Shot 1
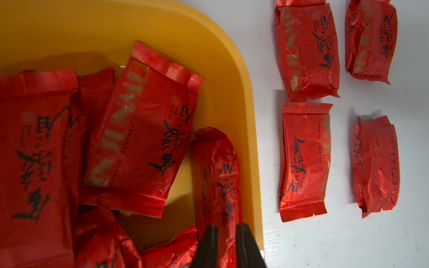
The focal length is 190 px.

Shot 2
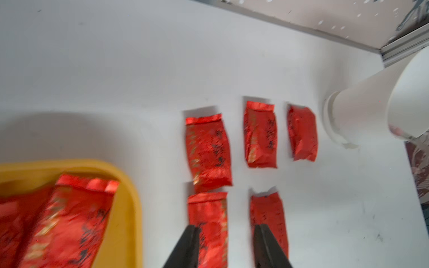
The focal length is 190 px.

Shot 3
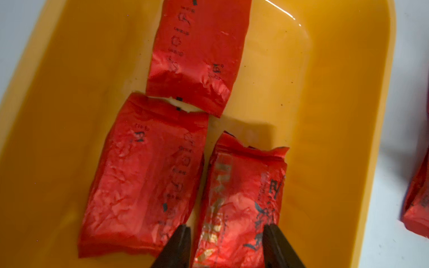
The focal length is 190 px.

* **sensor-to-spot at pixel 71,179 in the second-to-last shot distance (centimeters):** 19.7
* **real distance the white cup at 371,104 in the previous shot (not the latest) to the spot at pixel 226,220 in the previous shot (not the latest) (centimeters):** 28.5
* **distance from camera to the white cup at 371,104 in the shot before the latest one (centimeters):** 28.9
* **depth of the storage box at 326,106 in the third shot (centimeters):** 13.9
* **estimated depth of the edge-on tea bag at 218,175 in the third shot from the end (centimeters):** 11.0
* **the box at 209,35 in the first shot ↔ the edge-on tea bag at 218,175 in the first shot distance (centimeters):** 7.4
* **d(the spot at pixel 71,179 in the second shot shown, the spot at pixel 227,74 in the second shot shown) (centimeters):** 24.5
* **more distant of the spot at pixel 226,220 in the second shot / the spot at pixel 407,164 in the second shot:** spot at pixel 407,164 in the second shot
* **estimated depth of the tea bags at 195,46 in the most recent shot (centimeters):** 12.0
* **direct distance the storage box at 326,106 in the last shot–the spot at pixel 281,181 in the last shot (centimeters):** 6.6
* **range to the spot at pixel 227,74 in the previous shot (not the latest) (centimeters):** 32.1
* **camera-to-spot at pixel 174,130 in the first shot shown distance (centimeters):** 13.5
